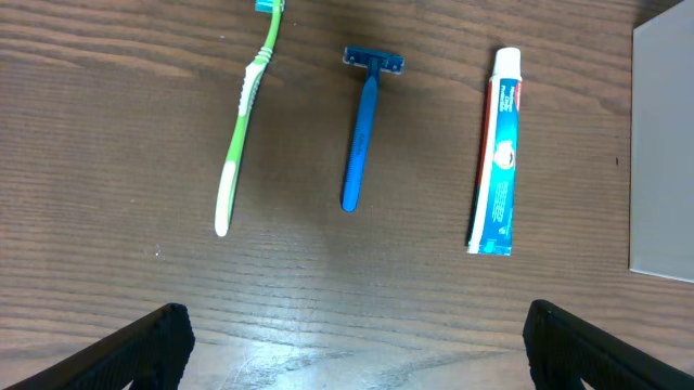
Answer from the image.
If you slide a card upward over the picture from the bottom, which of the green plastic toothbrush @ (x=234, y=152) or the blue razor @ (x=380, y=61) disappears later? the blue razor
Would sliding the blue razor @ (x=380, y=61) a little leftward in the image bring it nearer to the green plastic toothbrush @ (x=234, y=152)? yes
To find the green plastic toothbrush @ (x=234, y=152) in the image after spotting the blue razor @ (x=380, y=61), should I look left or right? left
